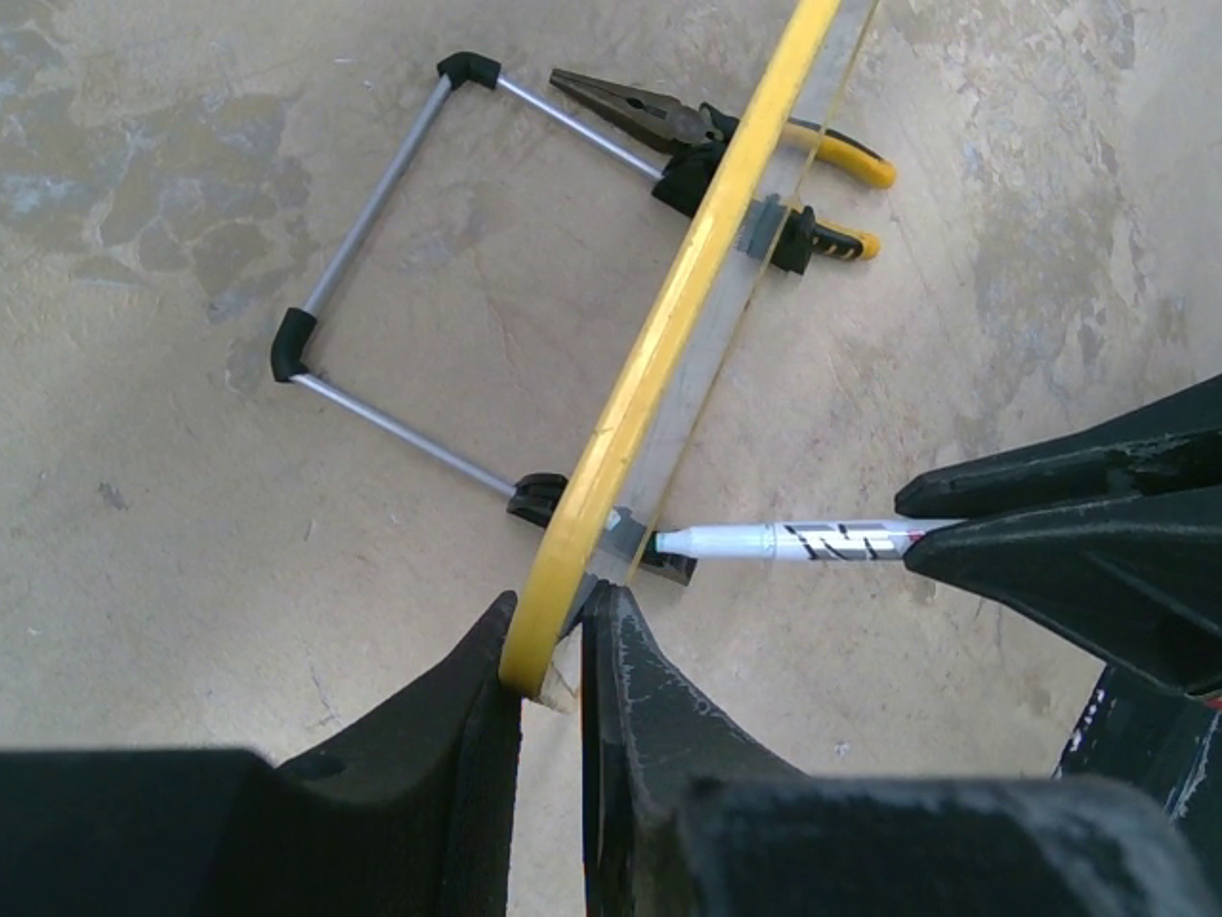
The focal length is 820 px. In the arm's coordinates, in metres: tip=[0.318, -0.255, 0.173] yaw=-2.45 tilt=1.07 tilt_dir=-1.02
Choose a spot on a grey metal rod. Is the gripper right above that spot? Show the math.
Grey metal rod: at (308, 381)
Spot straight below the gripper: (466, 621)
Gap right in the image ≈ -0.060 m
Gap up in the image ≈ 0.082 m
Image right, in the arm's axes = (cos(yaw), sin(yaw)) = (cos(-2.45), sin(-2.45)) = (-0.770, -0.638)
Image up, in the arm's axes = (-sin(yaw), cos(yaw)) = (0.638, -0.770)
Move = gap right × image right + gap up × image up = -0.060 × (-0.770, -0.638) + 0.082 × (0.638, -0.770) = (0.099, -0.025) m
Goal = tip + move = (0.318, -0.255) + (0.099, -0.025) = (0.417, -0.280) m
Length of the move = √(0.099² + (-0.025)²) = 0.102 m
Lined up (within 0.02 m)? 0.102 ≥ 0.02, so no
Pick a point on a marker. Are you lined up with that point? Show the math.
Marker: at (869, 539)
Spot straight below the gripper: (466, 621)
Gap right in the image ≈ 0.082 m
Gap up in the image ≈ 0.017 m
Image right, in the arm's axes = (cos(yaw), sin(yaw)) = (cos(-2.45), sin(-2.45)) = (-0.770, -0.638)
Image up, in the arm's axes = (-sin(yaw), cos(yaw)) = (0.638, -0.770)
Move = gap right × image right + gap up × image up = 0.082 × (-0.770, -0.638) + 0.017 × (0.638, -0.770) = (-0.052, -0.065) m
Goal = tip + move = (0.318, -0.255) + (-0.052, -0.065) = (0.266, -0.320) m
Length of the move = √((-0.052)² + (-0.065)²) = 0.083 m
Lined up (within 0.02 m)? 0.083 ≥ 0.02, so no
